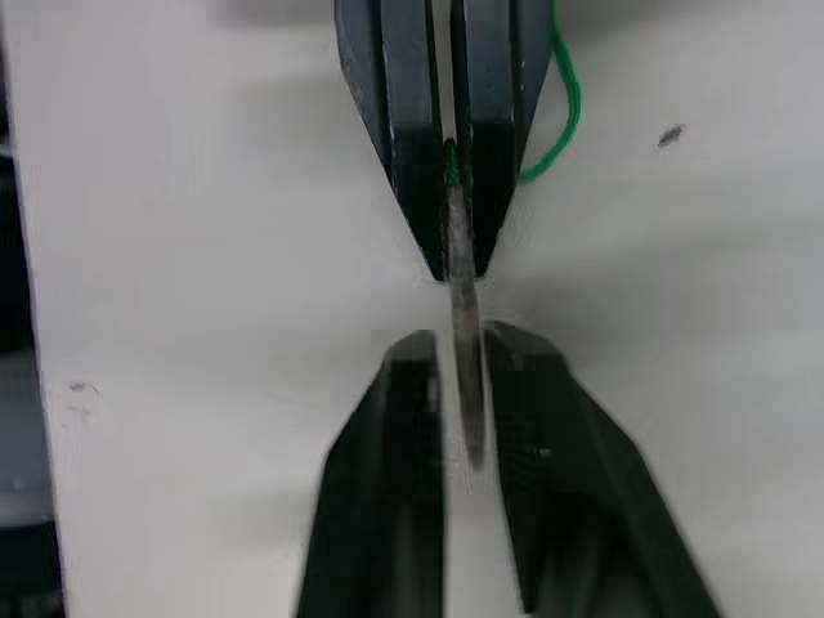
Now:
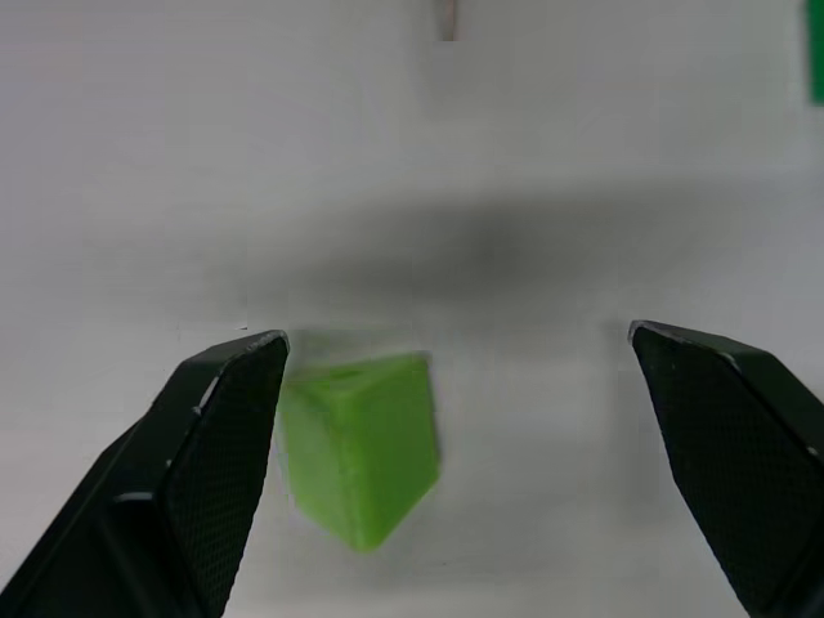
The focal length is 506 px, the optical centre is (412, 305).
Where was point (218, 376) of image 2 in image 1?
on the gripper
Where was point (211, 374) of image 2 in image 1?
on the gripper
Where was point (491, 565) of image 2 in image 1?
out of view
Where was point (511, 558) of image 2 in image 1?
out of view
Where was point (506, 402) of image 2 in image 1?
out of view
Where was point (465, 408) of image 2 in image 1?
out of view
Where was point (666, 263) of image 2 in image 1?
out of view
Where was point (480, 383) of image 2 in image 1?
out of view
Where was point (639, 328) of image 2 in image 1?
on the gripper
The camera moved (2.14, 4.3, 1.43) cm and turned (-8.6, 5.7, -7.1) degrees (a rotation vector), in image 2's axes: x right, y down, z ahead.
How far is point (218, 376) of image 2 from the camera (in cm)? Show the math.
Same point in image 1: it moves with the camera, so can't triangulate
Depth by eye ≈ 6.9 cm
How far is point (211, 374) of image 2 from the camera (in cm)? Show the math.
Same point in image 1: it moves with the camera, so can't triangulate
Depth by eye ≈ 6.9 cm
